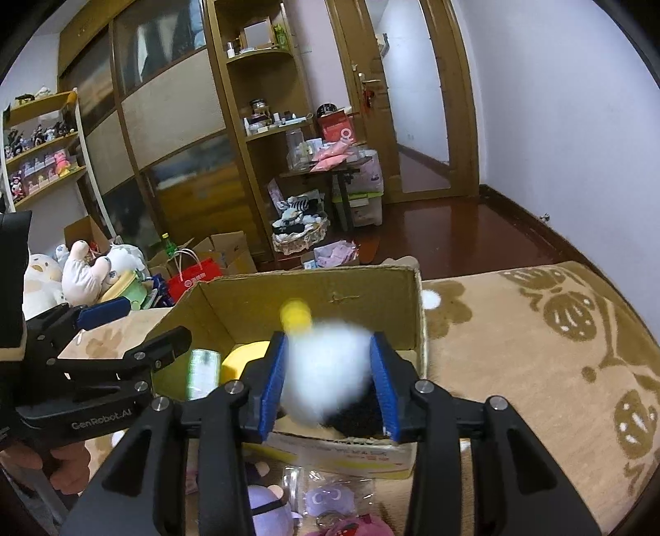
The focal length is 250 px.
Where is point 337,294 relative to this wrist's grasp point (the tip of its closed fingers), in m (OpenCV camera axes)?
(0.006, -0.018, 0.103)

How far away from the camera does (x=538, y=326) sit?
21.9cm

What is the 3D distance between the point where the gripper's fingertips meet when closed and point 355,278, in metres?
0.098

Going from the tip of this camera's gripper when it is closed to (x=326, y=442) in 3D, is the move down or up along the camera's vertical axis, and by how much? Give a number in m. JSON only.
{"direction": "down", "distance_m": 0.043}

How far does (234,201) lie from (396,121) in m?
1.228

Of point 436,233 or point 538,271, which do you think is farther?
point 436,233

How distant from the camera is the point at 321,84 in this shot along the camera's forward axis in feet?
4.384

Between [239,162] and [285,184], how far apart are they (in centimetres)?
34.6

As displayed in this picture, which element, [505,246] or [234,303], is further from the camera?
[505,246]

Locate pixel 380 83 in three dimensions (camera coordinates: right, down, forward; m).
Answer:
(0.338, -1.264, 1.327)

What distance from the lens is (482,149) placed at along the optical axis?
150.5 centimetres

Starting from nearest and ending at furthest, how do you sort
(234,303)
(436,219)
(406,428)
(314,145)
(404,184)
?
(406,428) < (234,303) < (314,145) < (436,219) < (404,184)

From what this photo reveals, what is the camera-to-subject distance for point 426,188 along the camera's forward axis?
1794 mm

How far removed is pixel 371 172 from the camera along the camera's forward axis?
51.71 inches

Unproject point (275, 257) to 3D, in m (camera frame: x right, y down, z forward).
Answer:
(-0.281, -0.087, 1.318)

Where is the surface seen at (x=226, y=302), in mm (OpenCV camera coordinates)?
(-118, 33, 275)

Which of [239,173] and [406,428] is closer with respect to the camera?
[406,428]

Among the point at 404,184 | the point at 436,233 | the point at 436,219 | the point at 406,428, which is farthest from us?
the point at 404,184

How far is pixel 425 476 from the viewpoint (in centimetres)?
4.0

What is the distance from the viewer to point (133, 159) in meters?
1.043

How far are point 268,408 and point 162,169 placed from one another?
1.606 m

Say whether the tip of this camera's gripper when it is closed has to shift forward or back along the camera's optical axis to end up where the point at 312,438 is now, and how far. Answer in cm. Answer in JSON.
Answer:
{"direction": "back", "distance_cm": 2.6}

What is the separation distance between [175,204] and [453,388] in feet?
5.276

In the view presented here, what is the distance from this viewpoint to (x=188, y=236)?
4.625 feet

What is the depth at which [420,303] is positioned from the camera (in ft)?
0.529

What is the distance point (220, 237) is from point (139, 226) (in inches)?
32.16

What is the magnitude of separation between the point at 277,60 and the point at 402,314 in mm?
1439
